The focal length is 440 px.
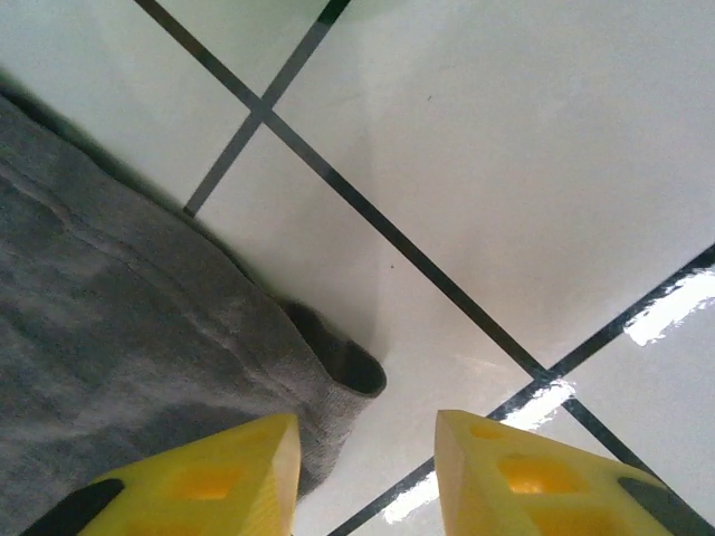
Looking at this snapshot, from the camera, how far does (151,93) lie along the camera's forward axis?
0.384 ft

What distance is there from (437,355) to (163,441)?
0.095 meters

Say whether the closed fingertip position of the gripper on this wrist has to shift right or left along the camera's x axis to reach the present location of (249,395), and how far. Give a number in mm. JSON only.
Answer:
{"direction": "left", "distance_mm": 34}

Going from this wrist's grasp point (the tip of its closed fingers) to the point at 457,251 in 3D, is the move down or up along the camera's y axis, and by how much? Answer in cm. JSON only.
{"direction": "up", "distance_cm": 4.0}

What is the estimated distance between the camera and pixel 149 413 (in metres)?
0.142

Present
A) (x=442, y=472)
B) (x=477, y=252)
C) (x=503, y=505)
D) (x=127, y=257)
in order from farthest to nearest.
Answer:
(x=127, y=257)
(x=477, y=252)
(x=442, y=472)
(x=503, y=505)

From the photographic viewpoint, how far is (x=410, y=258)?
112 millimetres

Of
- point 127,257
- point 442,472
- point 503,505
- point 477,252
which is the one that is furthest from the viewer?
point 127,257

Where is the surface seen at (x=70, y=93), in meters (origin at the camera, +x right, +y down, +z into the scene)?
(-0.080, -0.050, 0.123)

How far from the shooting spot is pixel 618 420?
111mm

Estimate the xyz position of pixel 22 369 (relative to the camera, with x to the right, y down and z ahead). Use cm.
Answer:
(-11.5, 3.3, 15.0)

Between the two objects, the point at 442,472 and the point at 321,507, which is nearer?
the point at 442,472

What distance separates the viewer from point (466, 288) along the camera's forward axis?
11.1 centimetres

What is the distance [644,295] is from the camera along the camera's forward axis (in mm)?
102

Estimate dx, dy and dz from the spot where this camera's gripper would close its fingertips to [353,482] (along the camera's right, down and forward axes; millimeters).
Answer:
(-3, 30, 41)

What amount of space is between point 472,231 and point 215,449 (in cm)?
7.3

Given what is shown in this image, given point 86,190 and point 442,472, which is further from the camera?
point 86,190

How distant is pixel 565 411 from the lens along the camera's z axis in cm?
11.3

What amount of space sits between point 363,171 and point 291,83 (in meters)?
0.028

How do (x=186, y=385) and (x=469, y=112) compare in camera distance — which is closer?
(x=469, y=112)

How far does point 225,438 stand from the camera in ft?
0.254

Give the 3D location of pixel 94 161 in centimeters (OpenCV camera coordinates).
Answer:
(-7.6, -3.2, 12.6)

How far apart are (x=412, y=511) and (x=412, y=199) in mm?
93

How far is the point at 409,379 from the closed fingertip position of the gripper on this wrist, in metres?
0.031

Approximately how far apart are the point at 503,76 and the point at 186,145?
0.082 metres

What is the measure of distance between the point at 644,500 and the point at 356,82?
0.315ft

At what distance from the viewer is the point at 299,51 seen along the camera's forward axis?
4.15 inches
